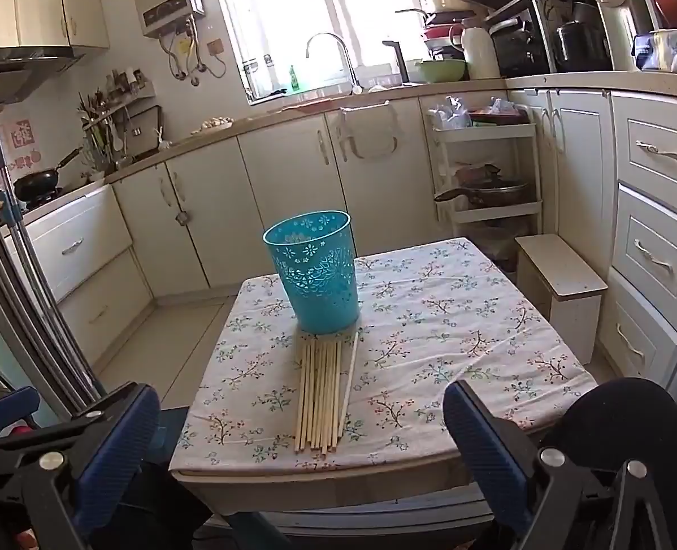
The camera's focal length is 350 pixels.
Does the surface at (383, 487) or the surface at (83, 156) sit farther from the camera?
It would be the surface at (83, 156).

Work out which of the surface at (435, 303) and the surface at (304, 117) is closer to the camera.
The surface at (435, 303) is closest.

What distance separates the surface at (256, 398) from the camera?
Somewhere near 0.42 meters.

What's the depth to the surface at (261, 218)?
Looks like 1.46 meters.

